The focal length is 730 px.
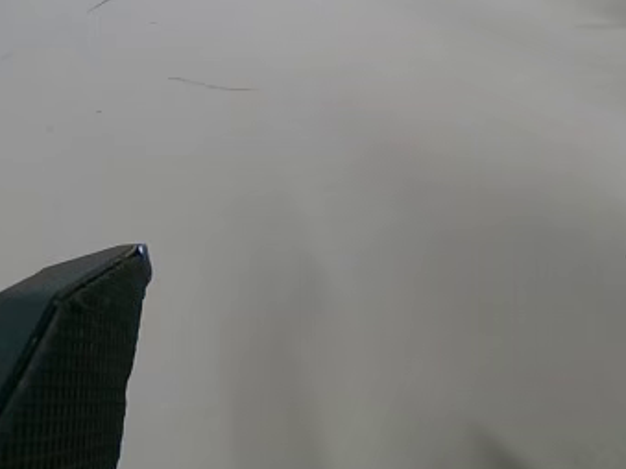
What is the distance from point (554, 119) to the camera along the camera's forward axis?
204mm

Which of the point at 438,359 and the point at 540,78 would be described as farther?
the point at 540,78

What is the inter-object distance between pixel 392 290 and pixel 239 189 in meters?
0.06

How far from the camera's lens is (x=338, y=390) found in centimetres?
14.9

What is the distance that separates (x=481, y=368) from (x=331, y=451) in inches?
1.36

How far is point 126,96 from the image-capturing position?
0.770ft

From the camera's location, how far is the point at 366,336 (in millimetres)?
157

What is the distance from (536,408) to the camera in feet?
0.46

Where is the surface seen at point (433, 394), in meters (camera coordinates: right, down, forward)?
(0.024, 0.032, 0.145)

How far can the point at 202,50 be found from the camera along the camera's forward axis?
0.25 metres

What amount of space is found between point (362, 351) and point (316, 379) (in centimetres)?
1.2

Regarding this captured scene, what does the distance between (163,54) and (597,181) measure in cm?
14.9

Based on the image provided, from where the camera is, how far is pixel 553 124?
20.2 centimetres

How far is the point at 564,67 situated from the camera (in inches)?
8.68

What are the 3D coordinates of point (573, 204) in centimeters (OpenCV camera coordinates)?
(6.4, -0.8, 17.8)

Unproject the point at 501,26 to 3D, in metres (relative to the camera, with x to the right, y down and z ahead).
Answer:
(0.063, -0.070, 0.241)

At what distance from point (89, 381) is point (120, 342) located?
0.040ft

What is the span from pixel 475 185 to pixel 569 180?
0.02m

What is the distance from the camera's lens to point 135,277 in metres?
0.10
